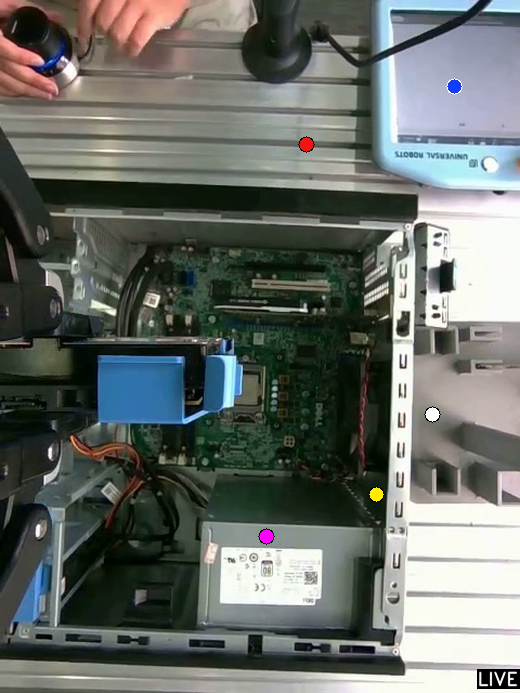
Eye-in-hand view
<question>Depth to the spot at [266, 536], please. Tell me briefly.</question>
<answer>328 millimeters, roughly.</answer>
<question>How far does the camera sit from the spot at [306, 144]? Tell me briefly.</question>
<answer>Around 507 millimeters.</answer>
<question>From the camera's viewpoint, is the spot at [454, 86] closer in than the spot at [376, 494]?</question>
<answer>No.</answer>
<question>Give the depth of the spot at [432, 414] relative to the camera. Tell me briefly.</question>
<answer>Close to 486 millimeters.</answer>
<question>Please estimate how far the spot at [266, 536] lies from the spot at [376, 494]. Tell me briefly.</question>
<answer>Close to 96 millimeters.</answer>
